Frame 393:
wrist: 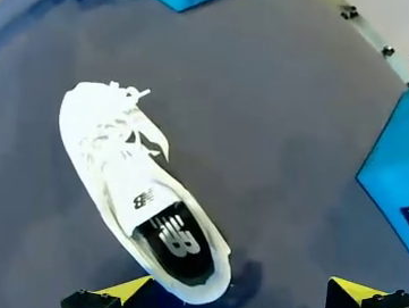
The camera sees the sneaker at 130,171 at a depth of 203 mm.
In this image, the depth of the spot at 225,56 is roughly 355 mm.
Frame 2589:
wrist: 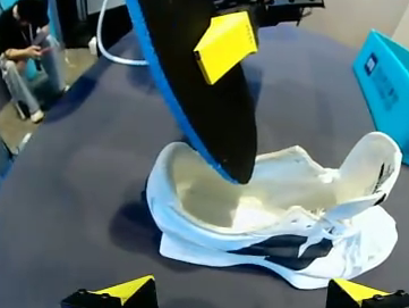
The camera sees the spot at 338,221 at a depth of 160 mm.
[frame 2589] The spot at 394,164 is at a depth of 118 mm.
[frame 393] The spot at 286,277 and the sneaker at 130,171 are 236 mm apart.
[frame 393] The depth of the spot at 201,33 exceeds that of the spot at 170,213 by 120 mm.
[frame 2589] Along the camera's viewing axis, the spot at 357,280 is 218 mm out.
